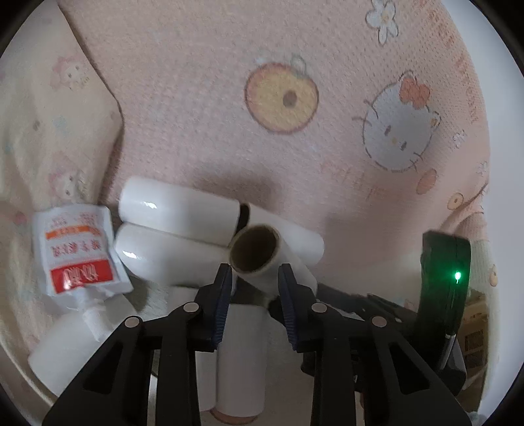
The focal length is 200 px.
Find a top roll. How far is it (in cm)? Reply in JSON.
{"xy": [190, 213], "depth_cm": 14.2}
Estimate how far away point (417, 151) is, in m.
0.22
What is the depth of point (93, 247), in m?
0.10
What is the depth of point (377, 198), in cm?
25.8
